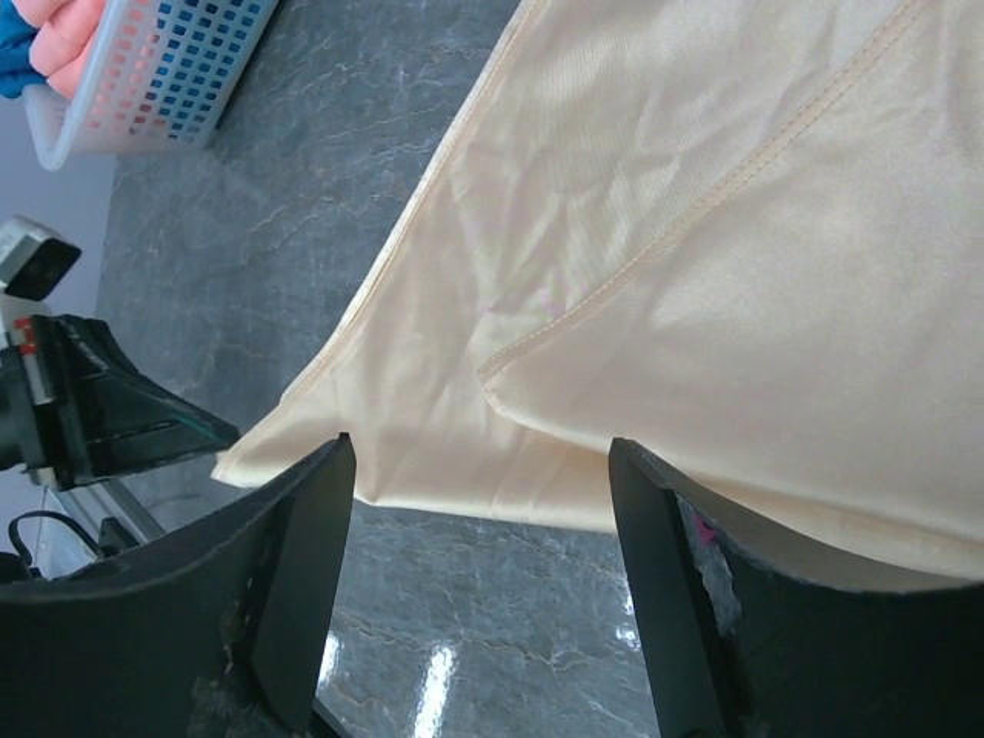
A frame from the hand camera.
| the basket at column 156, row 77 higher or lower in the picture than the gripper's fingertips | higher |
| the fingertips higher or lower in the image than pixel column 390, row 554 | higher |
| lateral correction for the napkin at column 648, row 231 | right |
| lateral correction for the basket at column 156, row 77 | left |
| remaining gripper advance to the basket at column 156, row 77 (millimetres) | 331 |
